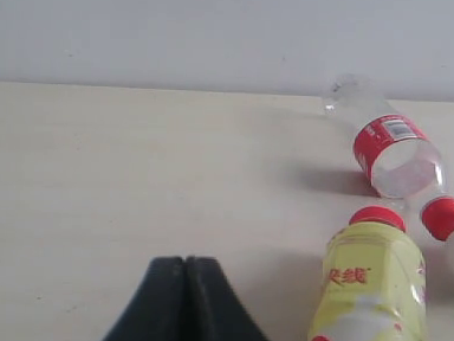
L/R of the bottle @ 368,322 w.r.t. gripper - Right.
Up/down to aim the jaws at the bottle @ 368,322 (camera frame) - Down.
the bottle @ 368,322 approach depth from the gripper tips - 158mm.
